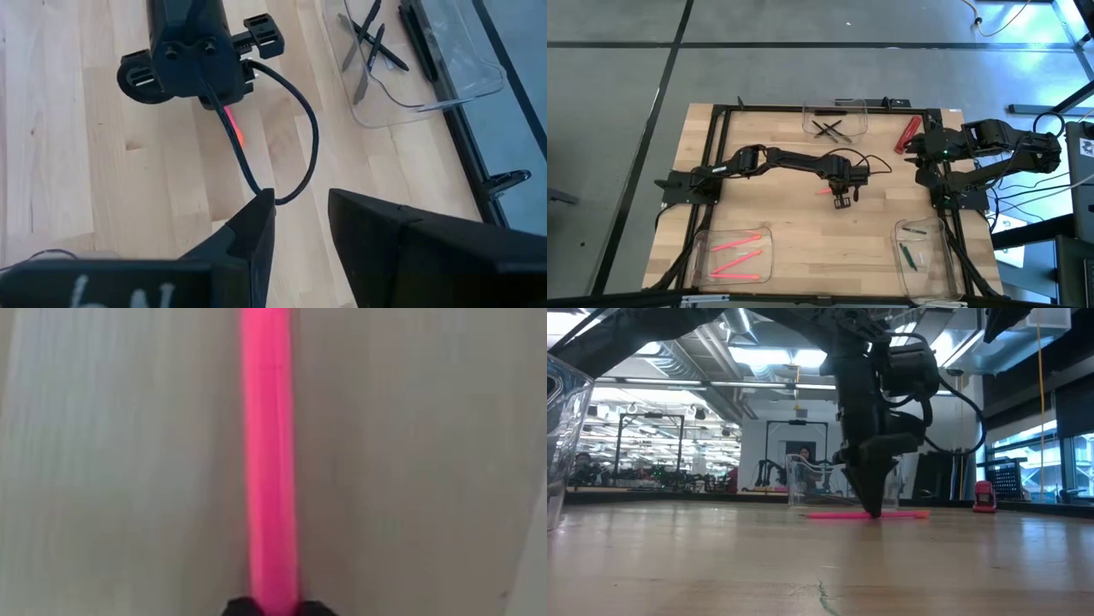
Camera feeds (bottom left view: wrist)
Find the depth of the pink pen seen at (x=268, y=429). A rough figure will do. Around 4 in.
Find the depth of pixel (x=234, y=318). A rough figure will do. Around 4 in.
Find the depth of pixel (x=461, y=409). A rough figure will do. Around 4 in.
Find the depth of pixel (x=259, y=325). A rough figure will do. Around 4 in.
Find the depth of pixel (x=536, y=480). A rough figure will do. Around 4 in.
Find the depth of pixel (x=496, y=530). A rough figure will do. Around 4 in.
